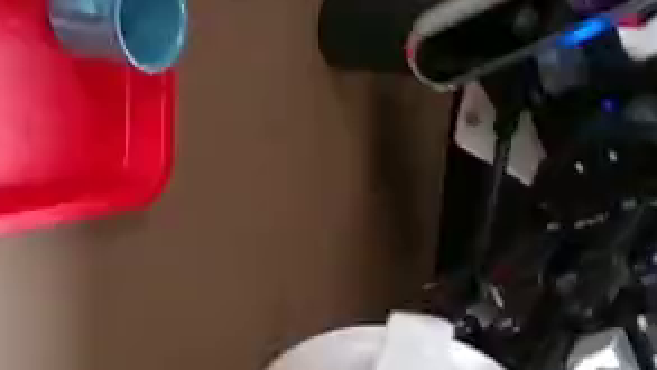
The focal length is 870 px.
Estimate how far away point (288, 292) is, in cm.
100.8
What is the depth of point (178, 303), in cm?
82.1
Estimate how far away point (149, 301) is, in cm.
77.9
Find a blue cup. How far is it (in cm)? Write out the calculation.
Position in the image: (113, 12)
Edges: (50, 16), (187, 16)
Size in pixels = 187 − 50 = 137 px
Physical size ≈ 9.6 cm
Distance from the camera = focal length × physical size ÷ size in pixels = 870 × 9.6 ÷ 137 = 61.0 cm
